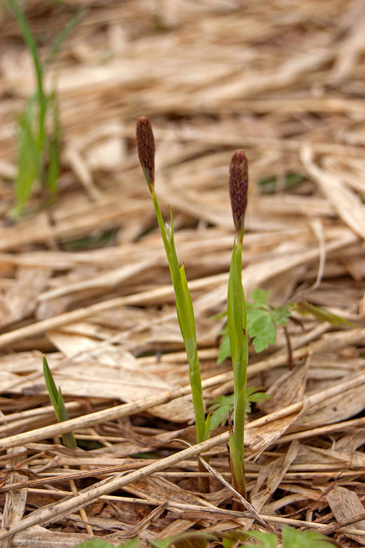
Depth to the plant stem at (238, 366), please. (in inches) 9.7 inches.
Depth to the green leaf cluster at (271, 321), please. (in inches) 11.3 inches.
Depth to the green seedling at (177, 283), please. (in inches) 9.7 inches.
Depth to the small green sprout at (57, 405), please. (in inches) 11.2 inches.
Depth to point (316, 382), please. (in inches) 12.4 inches.
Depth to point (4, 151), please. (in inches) 20.2 inches.
